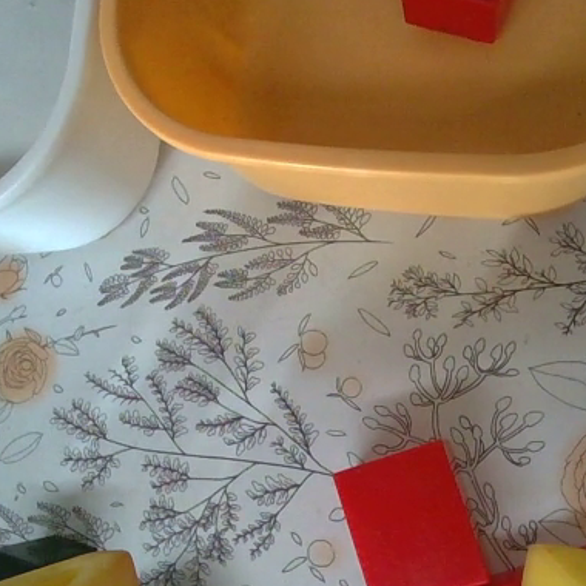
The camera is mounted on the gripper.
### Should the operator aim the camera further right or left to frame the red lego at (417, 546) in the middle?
right

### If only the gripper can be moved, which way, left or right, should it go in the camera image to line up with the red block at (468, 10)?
right

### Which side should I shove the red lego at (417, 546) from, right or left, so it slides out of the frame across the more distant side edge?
right

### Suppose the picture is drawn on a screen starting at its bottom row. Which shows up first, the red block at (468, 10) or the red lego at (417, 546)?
the red lego

